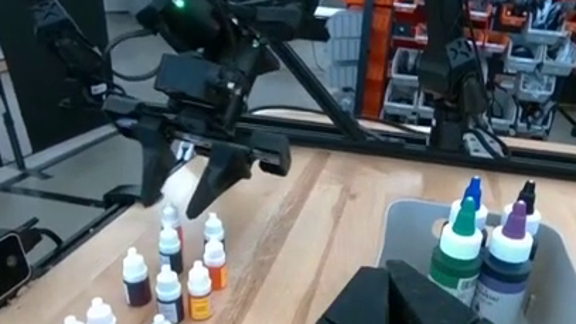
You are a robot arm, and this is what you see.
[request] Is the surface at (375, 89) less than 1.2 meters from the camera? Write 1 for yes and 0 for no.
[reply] 0
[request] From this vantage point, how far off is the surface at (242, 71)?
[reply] 0.477 meters, roughly.
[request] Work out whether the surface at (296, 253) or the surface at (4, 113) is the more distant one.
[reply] The surface at (4, 113) is further away.
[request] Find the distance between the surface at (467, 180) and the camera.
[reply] The camera is 0.621 meters from the surface at (467, 180).
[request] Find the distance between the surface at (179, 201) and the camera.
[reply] About 0.546 meters.
